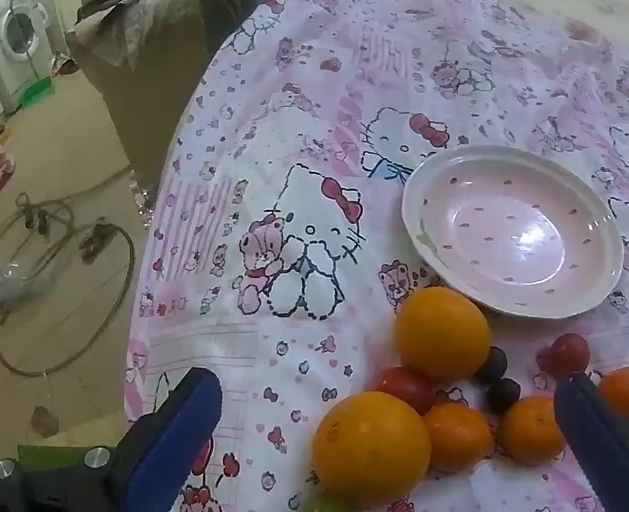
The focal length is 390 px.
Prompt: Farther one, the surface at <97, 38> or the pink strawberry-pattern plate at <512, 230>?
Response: the surface at <97, 38>

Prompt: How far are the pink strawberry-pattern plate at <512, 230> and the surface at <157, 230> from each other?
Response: approximately 0.323 meters

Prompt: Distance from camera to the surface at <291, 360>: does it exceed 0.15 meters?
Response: yes

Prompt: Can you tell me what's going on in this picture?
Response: A robot's or hand-held gripper is over a table with a pink and white Hello Kitty cloth, where oranges and other small round fruit-like items lie beside an empty pink plate, with cables on the floor nearby.

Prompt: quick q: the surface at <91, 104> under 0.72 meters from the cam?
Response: no

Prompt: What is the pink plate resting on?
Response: The pink plate is on a table covered with a Hello Kitty cloth.

